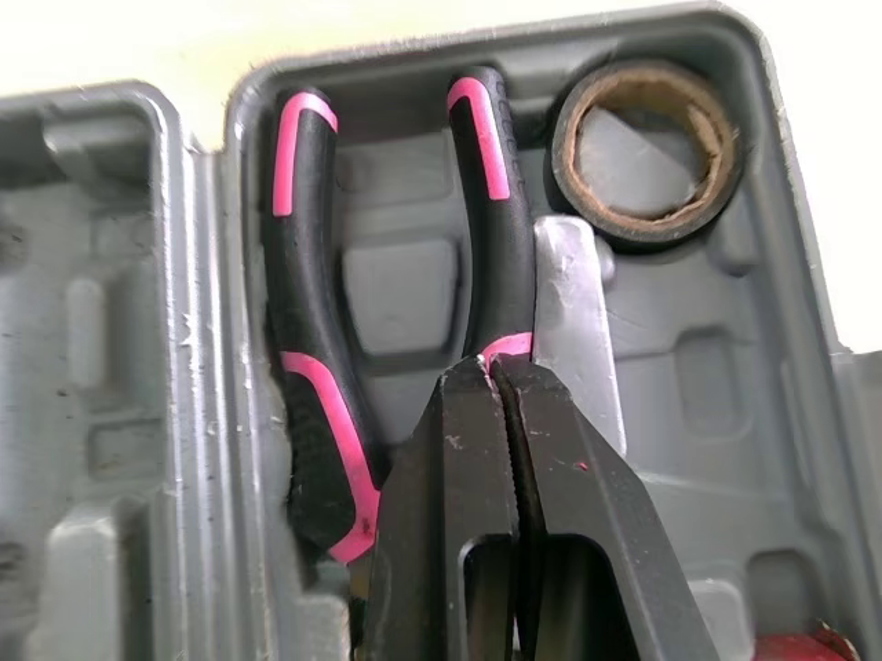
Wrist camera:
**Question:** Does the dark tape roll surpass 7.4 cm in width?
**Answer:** Nope.

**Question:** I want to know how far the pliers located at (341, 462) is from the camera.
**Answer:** 9.8 cm.

